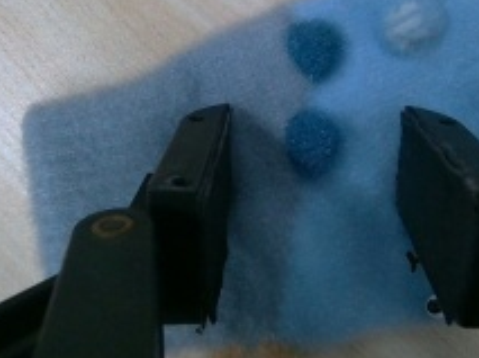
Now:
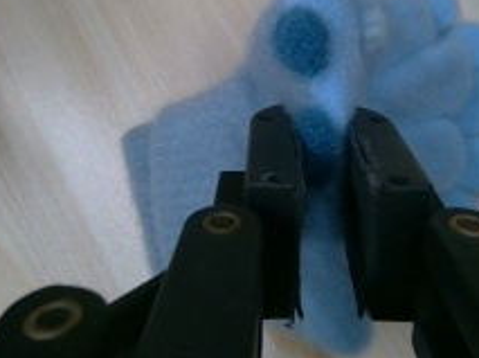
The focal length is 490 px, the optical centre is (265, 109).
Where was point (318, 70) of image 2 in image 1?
moved
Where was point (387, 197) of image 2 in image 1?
on the gripper
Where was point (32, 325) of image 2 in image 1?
on the gripper
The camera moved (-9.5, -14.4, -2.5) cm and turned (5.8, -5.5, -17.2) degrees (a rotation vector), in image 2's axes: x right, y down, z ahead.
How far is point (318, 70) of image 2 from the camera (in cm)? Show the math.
Match in image 1: it moved, so can't triangulate
Estimated depth ~ 8.5 cm
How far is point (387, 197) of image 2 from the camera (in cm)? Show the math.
Match in image 1: it moves with the camera, so can't triangulate
Estimated depth ~ 6.7 cm
